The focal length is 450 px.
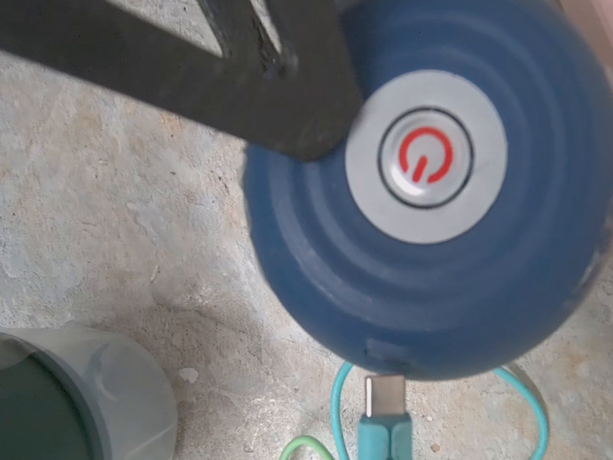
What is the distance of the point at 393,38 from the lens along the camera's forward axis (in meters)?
0.09

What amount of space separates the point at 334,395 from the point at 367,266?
13.1 centimetres

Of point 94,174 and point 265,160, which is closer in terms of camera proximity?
point 265,160

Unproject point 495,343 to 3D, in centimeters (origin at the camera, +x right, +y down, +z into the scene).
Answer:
(3.6, 2.0, 8.1)

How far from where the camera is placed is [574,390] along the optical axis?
17.1 centimetres

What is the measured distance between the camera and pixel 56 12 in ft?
0.20

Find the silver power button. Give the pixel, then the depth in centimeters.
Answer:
[425,158], 8.2 centimeters

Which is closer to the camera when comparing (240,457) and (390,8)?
(390,8)

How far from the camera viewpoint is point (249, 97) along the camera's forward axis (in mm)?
74

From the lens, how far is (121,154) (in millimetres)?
239

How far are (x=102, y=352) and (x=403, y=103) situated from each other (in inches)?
6.53

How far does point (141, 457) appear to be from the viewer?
18.9 centimetres

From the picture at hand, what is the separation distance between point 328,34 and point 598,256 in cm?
6.0

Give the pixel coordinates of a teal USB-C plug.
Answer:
(384, 444)

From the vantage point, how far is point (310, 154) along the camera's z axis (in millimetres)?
84

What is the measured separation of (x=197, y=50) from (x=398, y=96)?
0.116ft

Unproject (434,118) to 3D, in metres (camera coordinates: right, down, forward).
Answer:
(0.024, -0.019, 0.082)

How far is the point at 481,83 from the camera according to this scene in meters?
0.08

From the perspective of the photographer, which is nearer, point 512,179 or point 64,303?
point 512,179
